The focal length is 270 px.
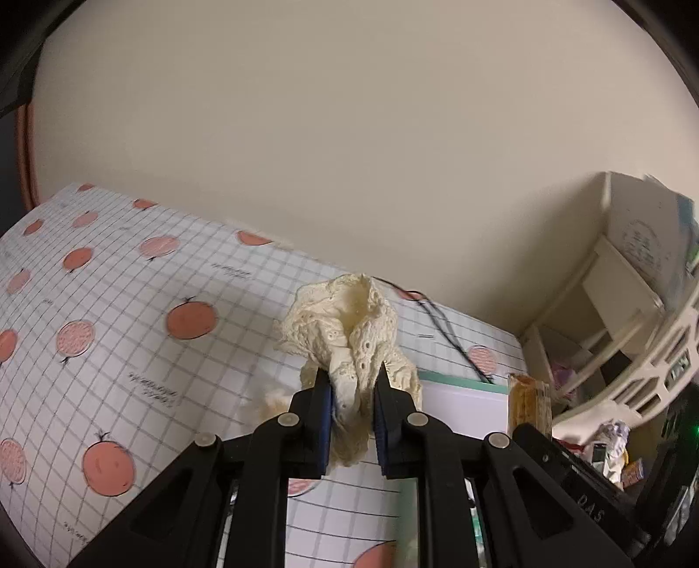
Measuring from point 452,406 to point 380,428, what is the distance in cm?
28.5

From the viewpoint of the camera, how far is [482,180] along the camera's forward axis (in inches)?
15.09

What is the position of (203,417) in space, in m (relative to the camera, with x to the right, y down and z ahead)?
(-0.147, 0.119, 0.225)

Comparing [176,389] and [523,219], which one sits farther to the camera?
[523,219]

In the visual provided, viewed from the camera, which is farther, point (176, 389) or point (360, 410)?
point (176, 389)

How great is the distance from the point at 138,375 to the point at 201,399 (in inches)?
3.28

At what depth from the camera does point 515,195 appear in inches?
15.06

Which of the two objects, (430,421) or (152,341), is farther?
(152,341)

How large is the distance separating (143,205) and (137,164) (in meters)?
0.157

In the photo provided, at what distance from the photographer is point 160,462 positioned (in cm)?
17.4

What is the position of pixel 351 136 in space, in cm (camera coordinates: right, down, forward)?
(0.6, -26.9, 38.2)

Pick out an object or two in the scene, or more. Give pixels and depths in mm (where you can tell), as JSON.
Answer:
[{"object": "grid-and-peach tablecloth", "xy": [131, 315], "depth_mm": 267}, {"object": "packet", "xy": [529, 404], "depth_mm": 160}, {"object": "cream lace scrunchie", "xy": [350, 341]}]

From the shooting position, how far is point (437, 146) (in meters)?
0.367

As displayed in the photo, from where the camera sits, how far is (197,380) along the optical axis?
0.250 meters

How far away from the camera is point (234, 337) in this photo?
30.5cm

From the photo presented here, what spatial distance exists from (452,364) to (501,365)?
0.387ft

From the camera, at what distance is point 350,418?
10.4 centimetres

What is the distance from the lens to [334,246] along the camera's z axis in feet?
1.711
